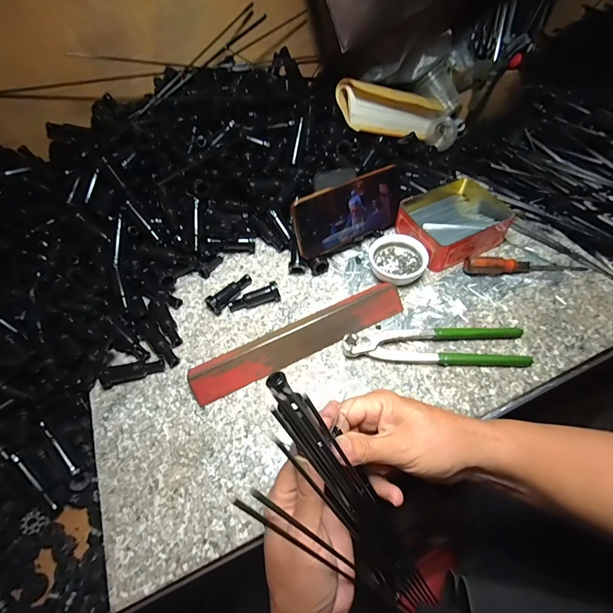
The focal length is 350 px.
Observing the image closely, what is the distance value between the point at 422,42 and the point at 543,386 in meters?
0.601

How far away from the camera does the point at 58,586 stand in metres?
0.309

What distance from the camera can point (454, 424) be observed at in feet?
0.857

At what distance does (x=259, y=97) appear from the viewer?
0.507 meters

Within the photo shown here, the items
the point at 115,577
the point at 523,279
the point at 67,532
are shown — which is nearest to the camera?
the point at 115,577

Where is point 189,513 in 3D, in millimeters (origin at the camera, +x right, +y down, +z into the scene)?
(-107, 190, 322)

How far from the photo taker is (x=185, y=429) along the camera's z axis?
367 millimetres

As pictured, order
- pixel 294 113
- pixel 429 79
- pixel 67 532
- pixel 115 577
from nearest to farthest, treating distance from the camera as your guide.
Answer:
1. pixel 115 577
2. pixel 67 532
3. pixel 294 113
4. pixel 429 79

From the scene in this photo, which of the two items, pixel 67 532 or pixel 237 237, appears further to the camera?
pixel 237 237

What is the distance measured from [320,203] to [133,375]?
0.986 feet

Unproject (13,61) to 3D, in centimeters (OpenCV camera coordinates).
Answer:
(-38.4, -32.1, 46.0)

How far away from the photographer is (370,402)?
10.99 inches

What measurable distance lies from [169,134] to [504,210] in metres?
0.475

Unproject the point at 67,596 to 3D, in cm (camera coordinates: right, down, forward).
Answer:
(-20.6, 24.9, 30.2)

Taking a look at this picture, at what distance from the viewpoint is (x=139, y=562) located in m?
0.303

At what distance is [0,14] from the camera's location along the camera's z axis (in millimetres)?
426

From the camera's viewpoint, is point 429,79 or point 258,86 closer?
point 258,86

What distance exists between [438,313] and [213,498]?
1.041 ft

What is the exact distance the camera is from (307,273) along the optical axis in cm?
48.0

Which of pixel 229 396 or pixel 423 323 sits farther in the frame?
pixel 423 323

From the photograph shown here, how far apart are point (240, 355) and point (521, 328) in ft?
1.074

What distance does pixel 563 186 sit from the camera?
1.630ft

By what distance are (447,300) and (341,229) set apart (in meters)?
0.163
